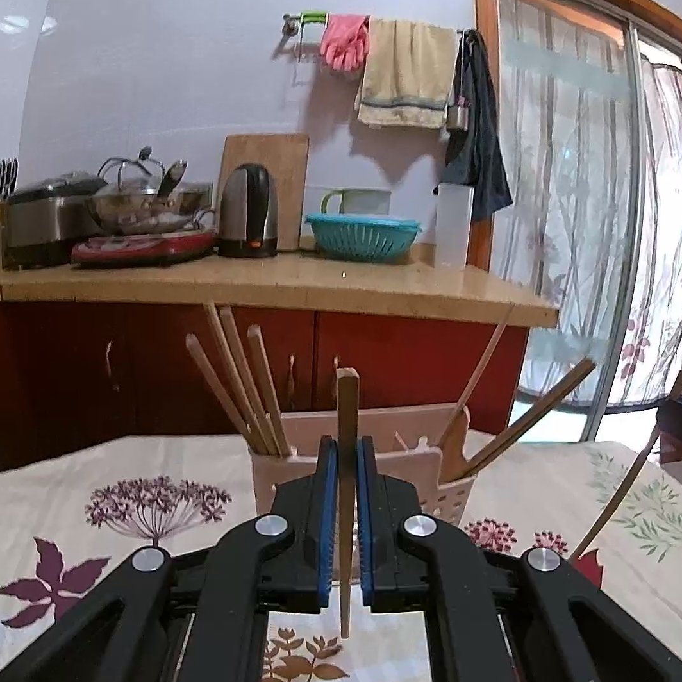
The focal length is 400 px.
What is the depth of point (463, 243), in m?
0.910
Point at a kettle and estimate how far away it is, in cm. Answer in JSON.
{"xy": [249, 190], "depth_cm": 82.7}
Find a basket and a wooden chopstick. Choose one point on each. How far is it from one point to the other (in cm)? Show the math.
Basket: at (345, 237), depth: about 89.3 cm
Wooden chopstick: at (584, 367), depth: about 25.0 cm
Difference in the image plane: about 32.7 cm
Depth difference = 89.3 - 25.0 = 64.3 cm
Straight-line distance = sqrt(difference in the image plane^2 + depth difference^2) = sqrt(32.7^2 + 64.3^2) = 72.1 cm
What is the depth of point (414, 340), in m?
0.647
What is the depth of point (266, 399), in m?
0.220
